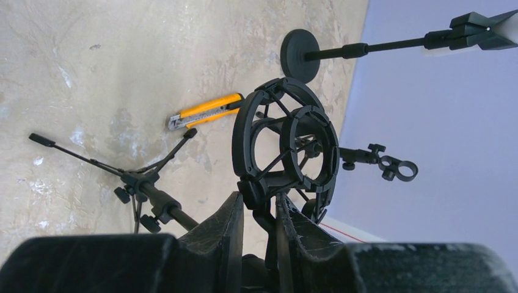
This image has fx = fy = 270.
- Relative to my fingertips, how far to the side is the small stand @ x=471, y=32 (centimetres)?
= right: 24.5
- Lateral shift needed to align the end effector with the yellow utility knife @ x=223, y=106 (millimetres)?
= left: 64
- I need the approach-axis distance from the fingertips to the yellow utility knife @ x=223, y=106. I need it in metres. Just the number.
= 0.272
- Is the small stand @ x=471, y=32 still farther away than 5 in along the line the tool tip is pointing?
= Yes.
